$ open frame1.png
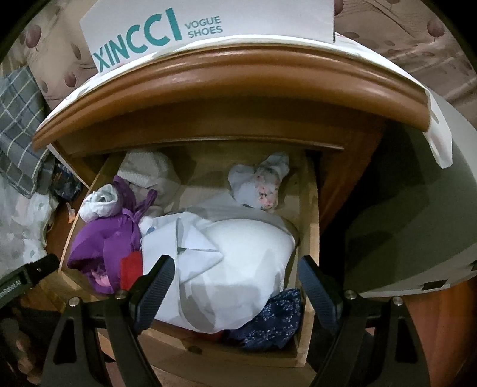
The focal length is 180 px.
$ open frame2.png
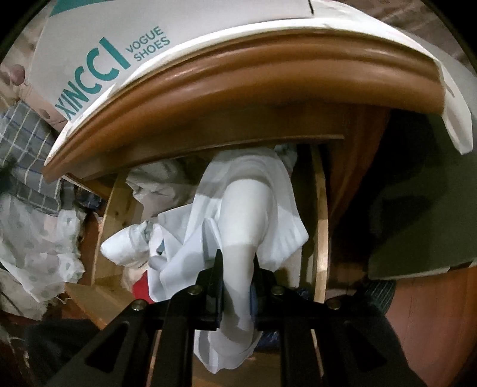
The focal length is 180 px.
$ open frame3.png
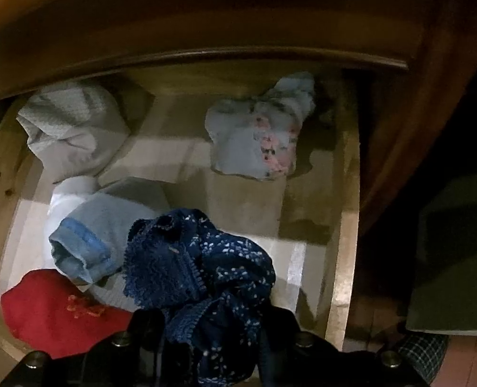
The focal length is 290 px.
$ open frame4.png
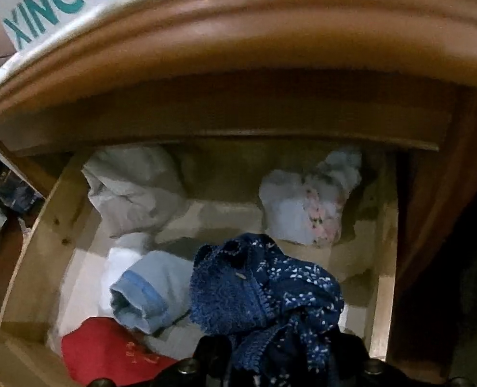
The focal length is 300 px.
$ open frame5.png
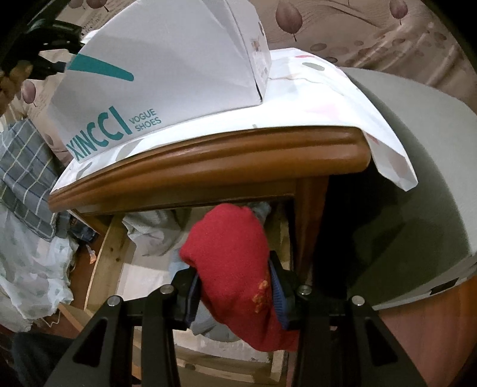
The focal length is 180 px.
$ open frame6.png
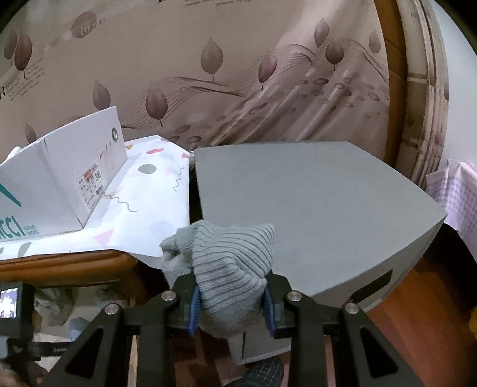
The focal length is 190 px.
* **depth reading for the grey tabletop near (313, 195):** 0.28 m
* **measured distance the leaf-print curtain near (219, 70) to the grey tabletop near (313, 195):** 0.35 m
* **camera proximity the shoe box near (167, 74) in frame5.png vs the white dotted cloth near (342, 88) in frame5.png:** the shoe box
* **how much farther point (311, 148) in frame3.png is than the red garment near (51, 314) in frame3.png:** 0.11 m
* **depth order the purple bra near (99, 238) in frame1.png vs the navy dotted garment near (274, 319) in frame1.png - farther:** the purple bra
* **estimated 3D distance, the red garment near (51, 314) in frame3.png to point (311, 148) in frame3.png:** 0.23 m
